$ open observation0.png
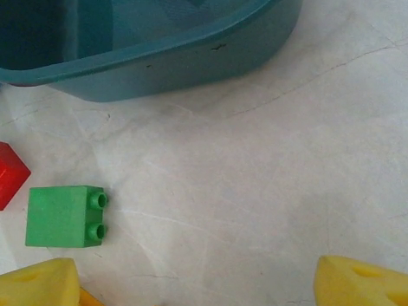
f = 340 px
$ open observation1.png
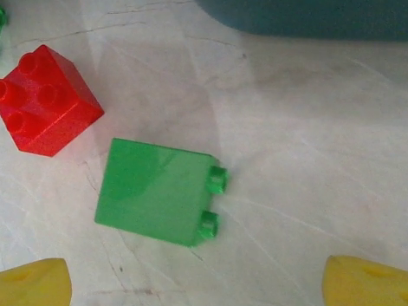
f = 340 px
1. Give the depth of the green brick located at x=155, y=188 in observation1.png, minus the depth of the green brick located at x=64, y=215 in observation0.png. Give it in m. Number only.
-0.060
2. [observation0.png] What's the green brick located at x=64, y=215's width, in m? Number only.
0.041
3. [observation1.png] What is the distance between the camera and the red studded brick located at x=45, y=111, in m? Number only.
0.129
